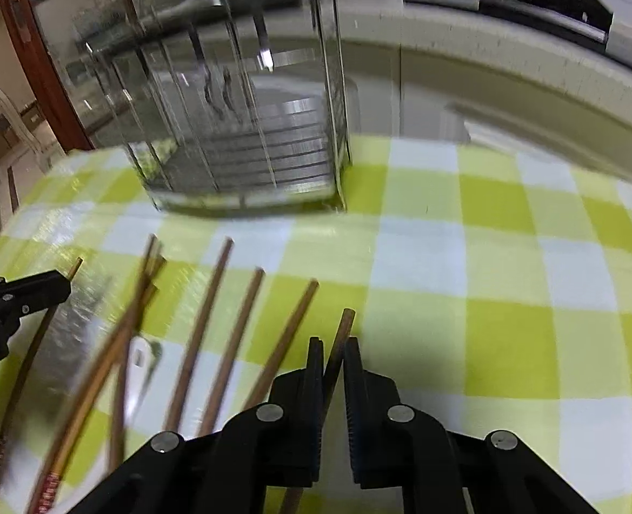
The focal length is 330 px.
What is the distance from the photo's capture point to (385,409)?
0.08 metres

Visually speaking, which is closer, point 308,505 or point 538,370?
point 308,505

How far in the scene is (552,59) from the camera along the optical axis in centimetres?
20.0

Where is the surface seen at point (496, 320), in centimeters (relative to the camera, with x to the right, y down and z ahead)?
(9.8, 3.4, 16.0)

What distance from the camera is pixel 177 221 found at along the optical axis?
0.25m

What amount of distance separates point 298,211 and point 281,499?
0.585ft

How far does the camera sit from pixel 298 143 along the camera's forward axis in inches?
7.25

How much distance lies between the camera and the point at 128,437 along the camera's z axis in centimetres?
14.2

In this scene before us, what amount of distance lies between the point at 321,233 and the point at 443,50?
0.768ft

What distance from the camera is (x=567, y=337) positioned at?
144mm

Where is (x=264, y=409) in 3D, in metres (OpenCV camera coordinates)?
(-0.013, 0.039, 0.078)

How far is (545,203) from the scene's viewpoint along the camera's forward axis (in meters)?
0.21

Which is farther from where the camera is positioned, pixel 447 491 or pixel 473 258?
pixel 473 258

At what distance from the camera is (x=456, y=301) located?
0.17 m

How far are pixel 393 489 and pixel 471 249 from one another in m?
0.14

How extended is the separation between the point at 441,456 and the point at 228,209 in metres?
0.22

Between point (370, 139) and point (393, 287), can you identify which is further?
point (370, 139)

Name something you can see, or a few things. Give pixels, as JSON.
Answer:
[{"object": "rack", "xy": [246, 125]}]
